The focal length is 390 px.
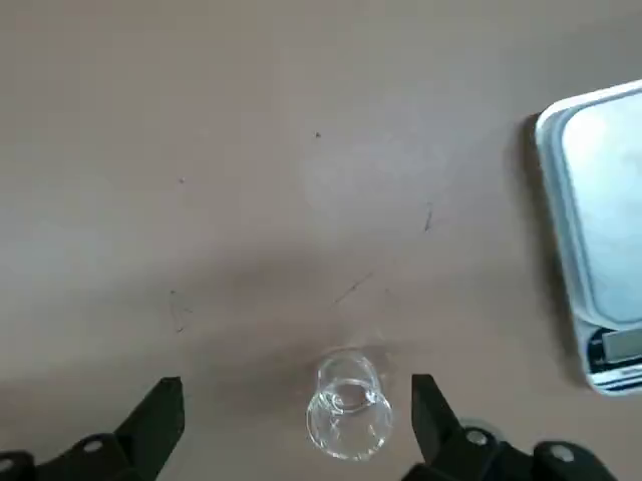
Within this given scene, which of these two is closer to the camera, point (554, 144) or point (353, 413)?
point (554, 144)

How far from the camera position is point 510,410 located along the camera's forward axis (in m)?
0.283

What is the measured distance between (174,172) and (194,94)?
0.057 metres

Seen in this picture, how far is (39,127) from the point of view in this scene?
27.9 cm

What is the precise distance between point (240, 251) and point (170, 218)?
0.056 metres

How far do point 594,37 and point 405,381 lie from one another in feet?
0.899

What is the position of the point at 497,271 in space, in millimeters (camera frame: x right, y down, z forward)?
(125, 21, 277)

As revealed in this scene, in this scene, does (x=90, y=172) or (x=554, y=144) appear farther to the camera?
(x=90, y=172)

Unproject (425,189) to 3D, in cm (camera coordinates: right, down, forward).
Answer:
(7.3, -3.7, 27.5)

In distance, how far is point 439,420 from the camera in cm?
10.7

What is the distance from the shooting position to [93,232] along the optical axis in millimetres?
283

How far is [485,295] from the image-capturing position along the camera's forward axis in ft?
0.913

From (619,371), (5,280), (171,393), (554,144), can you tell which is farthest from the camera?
(5,280)

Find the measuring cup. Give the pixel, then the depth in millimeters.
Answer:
(348, 414), 286 millimeters

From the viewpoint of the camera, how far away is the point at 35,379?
29.2 centimetres

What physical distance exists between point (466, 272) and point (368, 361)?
0.096m

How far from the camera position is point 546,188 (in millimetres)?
256

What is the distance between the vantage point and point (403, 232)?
0.277 meters
